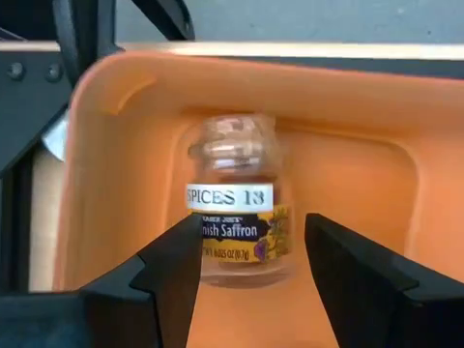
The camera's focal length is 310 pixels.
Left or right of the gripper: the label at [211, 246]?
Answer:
Left
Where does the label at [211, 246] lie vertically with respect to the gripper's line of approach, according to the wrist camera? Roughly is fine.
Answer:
Down by 5 mm
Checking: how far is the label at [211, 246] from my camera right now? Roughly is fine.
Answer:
110 mm
